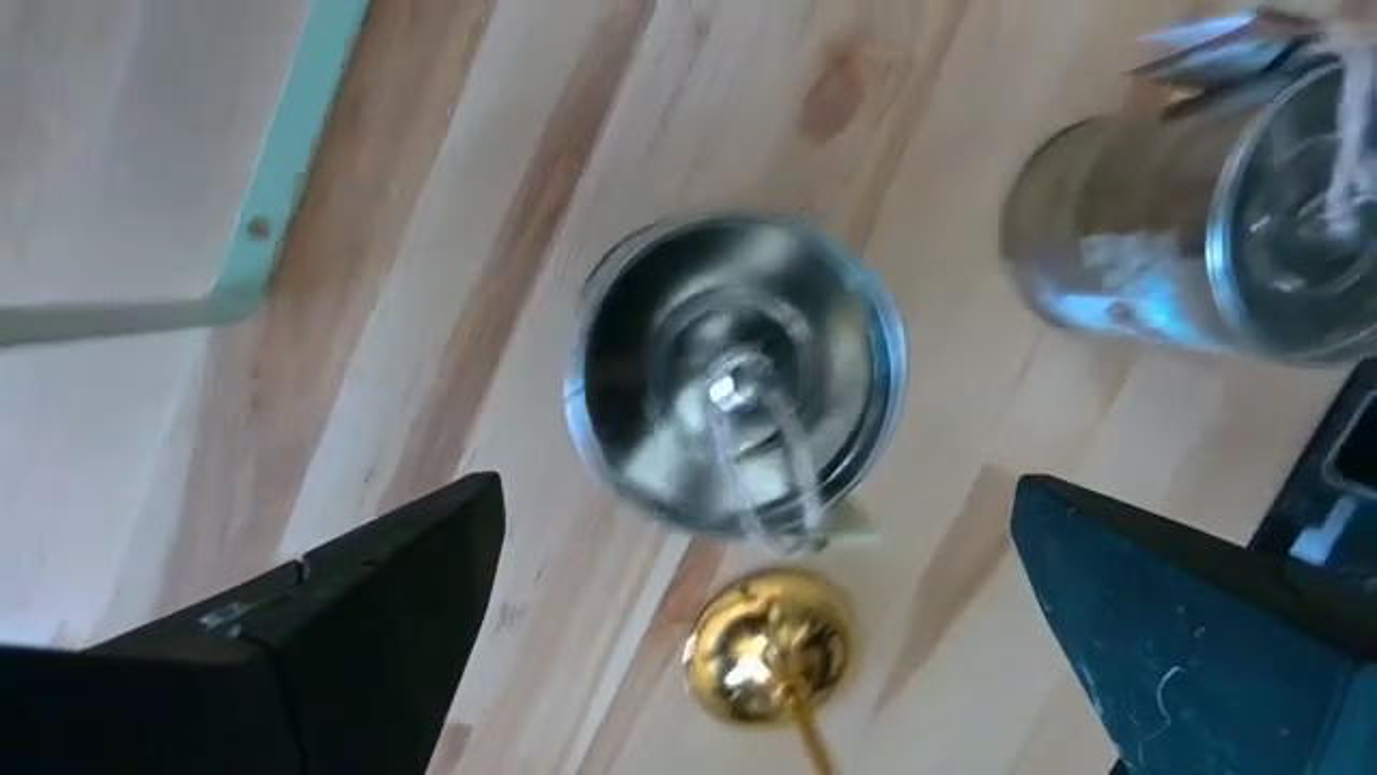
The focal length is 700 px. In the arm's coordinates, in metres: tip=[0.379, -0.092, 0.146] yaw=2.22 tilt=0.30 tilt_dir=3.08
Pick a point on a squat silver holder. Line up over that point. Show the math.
Squat silver holder: at (732, 399)
Where the gripper would land: (694, 449)
Error right in the picture ≈ 0.008 m
Error up in the picture ≈ 0.011 m
Picture right, in the arm's axes = (cos(yaw), sin(yaw)) = (cos(2.22), sin(2.22)) = (-0.605, 0.797)
Picture up, in the arm's axes = (-sin(yaw), cos(yaw)) = (-0.797, -0.605)
Move = error right * picture right + error up * picture up = 0.008 * (-0.605, 0.797) + 0.011 * (-0.797, -0.605) = (-0.014, 0.000) m
Target = tip + move = (0.379, -0.092) + (-0.014, 0.000) = (0.365, -0.092) m
Distance to move = sqrt((-0.014)^2 + 0.000^2) = 0.014 m
Already lined up (within 0.02 m)? 0.014 < 0.02, so yes
